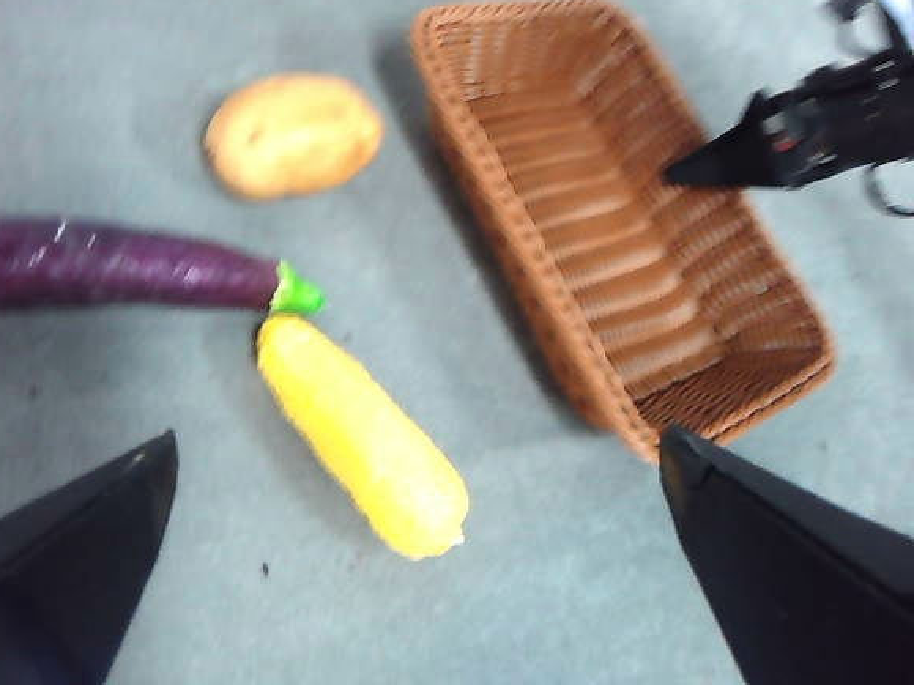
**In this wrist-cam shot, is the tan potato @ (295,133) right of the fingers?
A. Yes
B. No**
B

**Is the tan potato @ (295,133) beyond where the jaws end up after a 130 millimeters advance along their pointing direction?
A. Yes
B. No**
A

